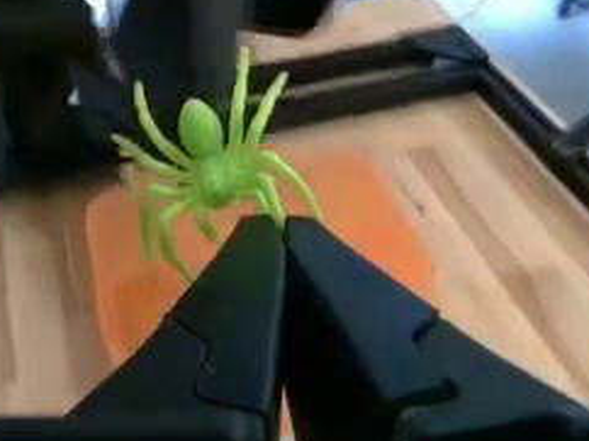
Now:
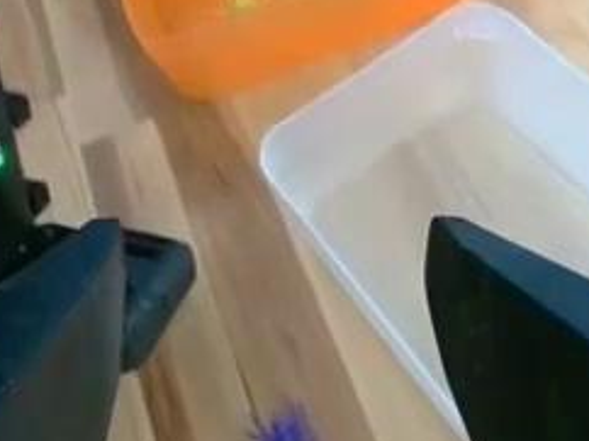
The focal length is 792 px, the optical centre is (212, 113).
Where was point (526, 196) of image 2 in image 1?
out of view
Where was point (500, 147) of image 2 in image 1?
out of view
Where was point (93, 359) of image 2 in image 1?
on the gripper
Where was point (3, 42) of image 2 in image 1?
out of view
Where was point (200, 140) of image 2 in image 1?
out of view
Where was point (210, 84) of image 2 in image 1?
hidden
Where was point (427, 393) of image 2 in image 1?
out of view
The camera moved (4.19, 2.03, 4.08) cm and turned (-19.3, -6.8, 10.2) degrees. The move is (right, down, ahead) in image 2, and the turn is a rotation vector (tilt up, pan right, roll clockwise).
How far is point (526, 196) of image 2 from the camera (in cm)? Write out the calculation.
Same point in image 1: out of view, so can't triangulate
Depth by eye ≈ 35.6 cm
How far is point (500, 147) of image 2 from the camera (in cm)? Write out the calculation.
Same point in image 1: out of view, so can't triangulate
Depth by eye ≈ 37.2 cm
